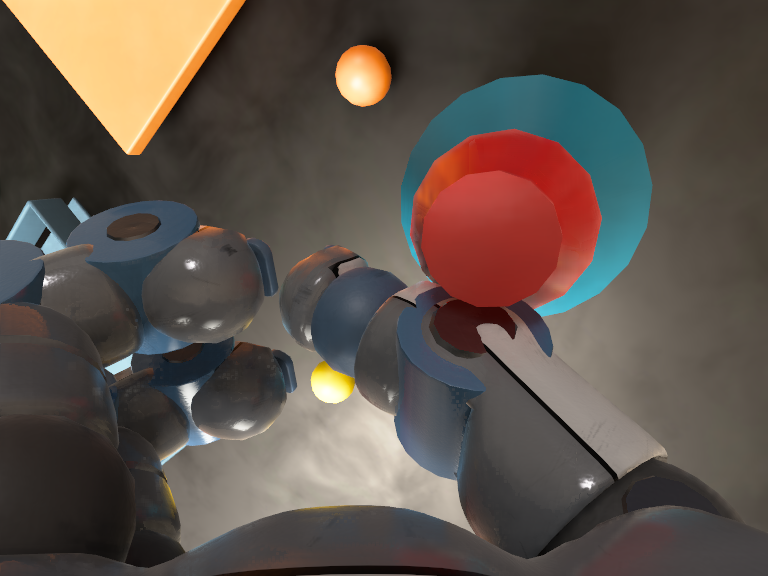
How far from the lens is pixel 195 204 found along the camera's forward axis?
1.100 ft

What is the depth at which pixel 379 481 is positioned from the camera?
0.349 meters

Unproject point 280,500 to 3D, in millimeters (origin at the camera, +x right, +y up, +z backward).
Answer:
(-91, -187, -391)

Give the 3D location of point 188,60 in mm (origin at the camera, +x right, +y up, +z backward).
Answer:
(-115, 134, -263)

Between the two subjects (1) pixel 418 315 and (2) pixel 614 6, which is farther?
(2) pixel 614 6

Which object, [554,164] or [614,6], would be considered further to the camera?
[614,6]

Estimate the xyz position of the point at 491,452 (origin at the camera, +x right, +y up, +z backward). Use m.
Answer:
(0.015, -0.023, -0.062)

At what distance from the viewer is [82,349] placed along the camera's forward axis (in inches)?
2.51

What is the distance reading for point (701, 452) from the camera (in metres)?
0.263

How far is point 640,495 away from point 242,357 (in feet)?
0.247

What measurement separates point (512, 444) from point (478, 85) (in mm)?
235

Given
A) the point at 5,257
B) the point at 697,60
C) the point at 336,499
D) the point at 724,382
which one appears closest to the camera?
the point at 5,257

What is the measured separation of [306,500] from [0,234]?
0.377m

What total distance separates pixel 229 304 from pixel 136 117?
0.273 meters

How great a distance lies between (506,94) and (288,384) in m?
0.091

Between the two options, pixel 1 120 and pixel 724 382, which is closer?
pixel 724 382

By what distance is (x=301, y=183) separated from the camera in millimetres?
302

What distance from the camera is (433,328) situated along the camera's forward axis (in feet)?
0.246

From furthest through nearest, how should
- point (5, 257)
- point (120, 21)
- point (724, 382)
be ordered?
point (120, 21) → point (724, 382) → point (5, 257)

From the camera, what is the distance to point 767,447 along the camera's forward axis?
0.250 m

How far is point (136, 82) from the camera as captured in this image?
278mm

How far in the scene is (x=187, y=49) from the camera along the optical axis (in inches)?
10.26
